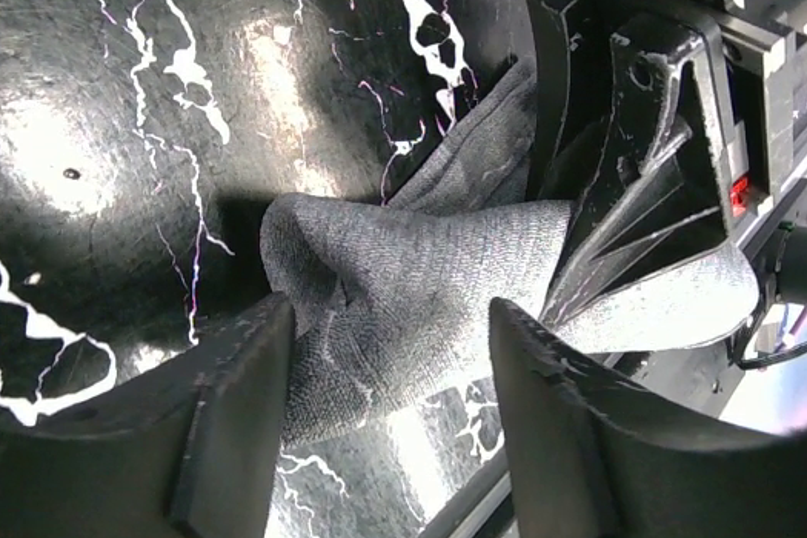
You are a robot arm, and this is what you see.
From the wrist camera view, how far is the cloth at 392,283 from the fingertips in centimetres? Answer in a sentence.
The distance from the fingertips to the cloth at 392,283 is 2.2 centimetres.

